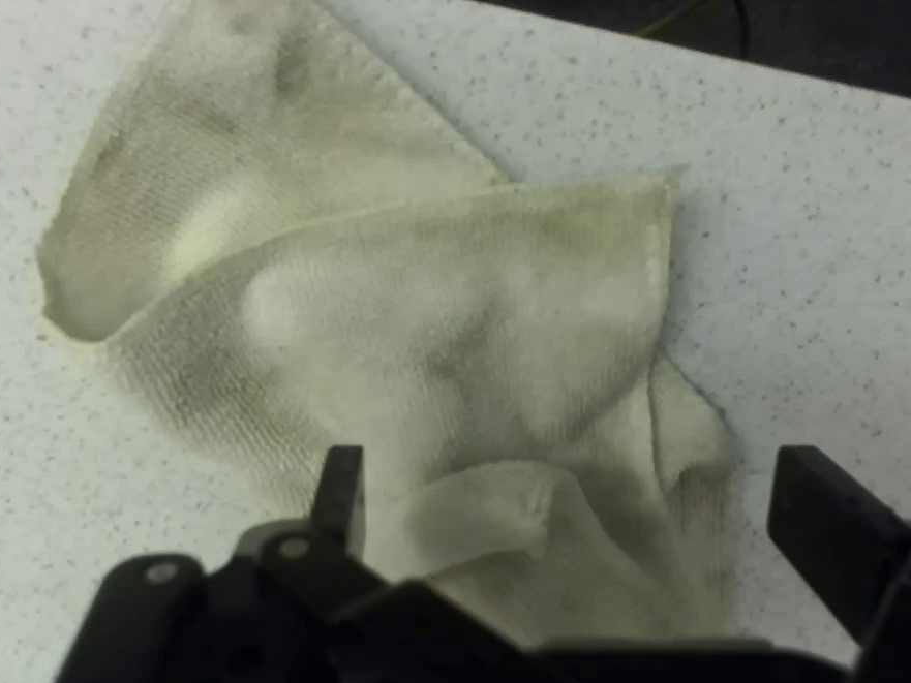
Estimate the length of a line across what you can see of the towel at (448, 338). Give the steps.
True size ≈ 20.8 cm
Opposite edges: (78, 163), (732, 473)
Size in pixels = sqrt((732 - 78)^2 + (473 - 163)^2) = 724 px
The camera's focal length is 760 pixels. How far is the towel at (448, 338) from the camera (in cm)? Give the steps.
Depth = focal length * true size / size in pixels = 760 * 20.8 / 724 = 21.8 cm
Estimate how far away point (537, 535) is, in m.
0.186
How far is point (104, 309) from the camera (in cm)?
20.4
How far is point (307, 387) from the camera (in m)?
0.215
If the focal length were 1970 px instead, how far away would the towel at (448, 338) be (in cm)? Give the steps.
Depth = focal length * true size / size in pixels = 1970 * 20.8 / 724 = 56.6 cm
